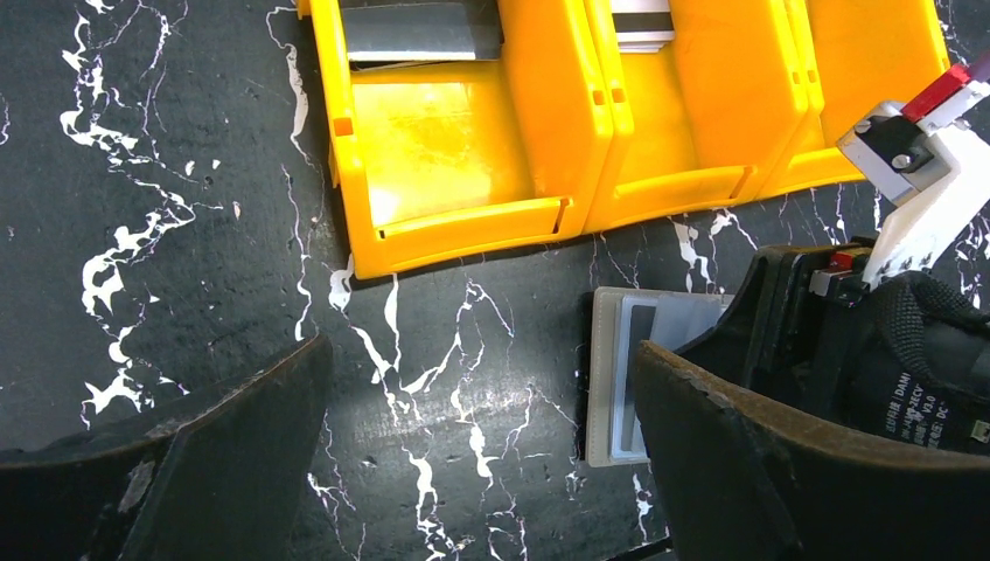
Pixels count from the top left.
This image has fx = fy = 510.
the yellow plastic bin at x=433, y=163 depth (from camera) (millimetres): 277
